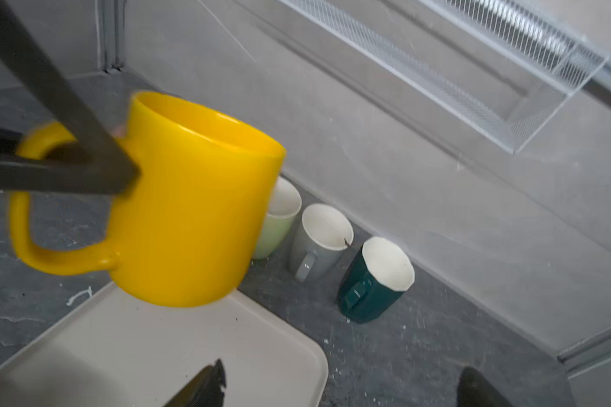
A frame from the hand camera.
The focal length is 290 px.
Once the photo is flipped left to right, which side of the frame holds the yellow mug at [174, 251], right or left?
right

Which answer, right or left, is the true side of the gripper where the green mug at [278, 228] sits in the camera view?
left

